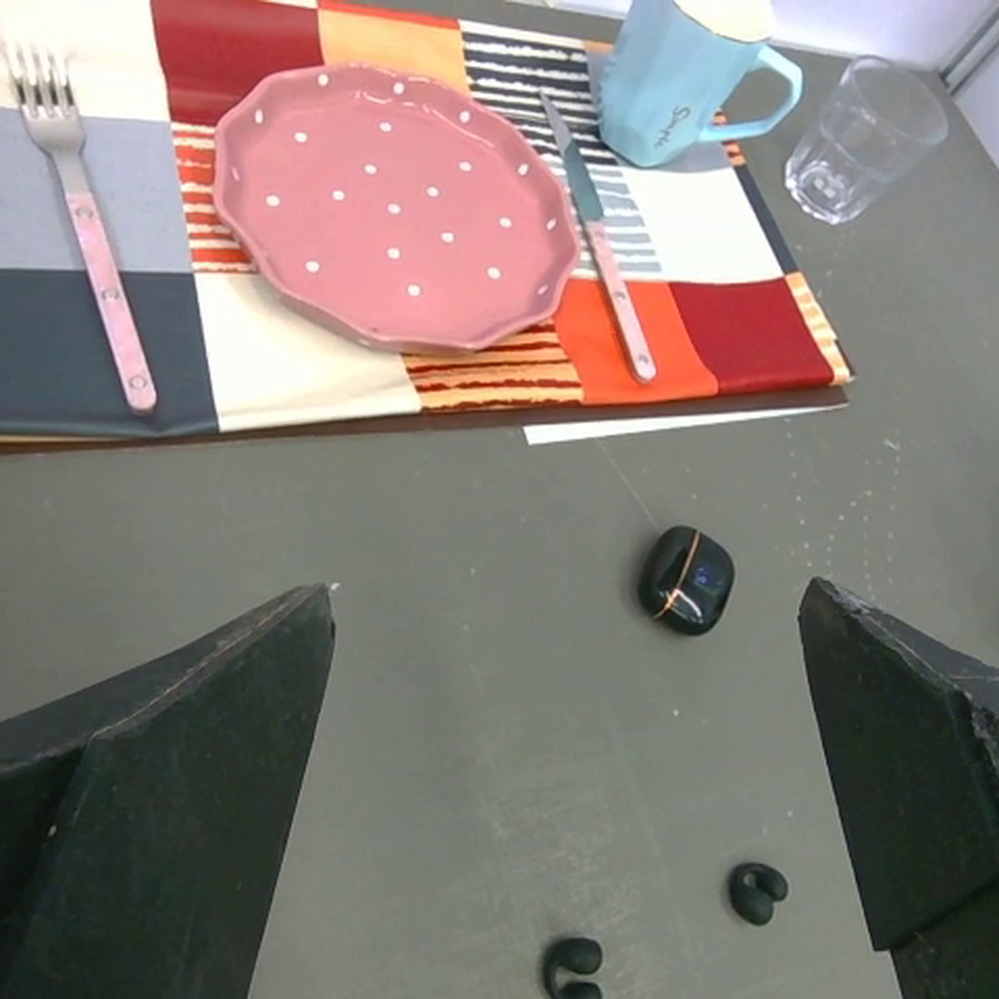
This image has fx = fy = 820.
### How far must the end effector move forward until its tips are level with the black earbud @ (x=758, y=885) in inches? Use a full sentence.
Depth-wise, along the approach, the black earbud @ (x=758, y=885) lies in front of the fingers by 0.8 in.

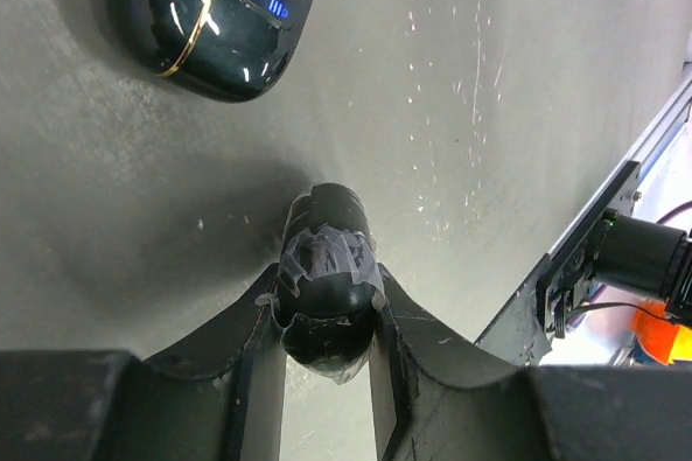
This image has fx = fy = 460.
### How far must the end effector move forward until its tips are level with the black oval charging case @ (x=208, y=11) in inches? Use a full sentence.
Depth-wise, along the approach, the black oval charging case @ (x=208, y=11) lies in front of the fingers by 0.4 in.

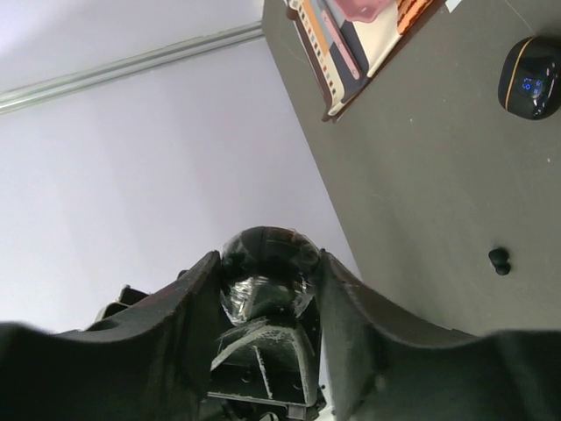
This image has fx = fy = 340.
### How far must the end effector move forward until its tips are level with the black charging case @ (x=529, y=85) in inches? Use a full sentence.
Depth-wise, along the approach, the black charging case @ (x=529, y=85) lies in front of the fingers by 5.4 in.

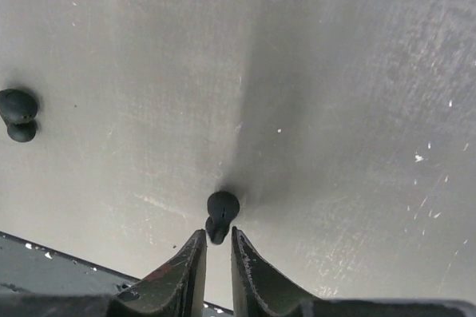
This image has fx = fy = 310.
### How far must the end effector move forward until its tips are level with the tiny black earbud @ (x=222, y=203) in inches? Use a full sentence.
Depth-wise, along the approach, the tiny black earbud @ (x=222, y=203) lies in front of the fingers by 0.5 in.

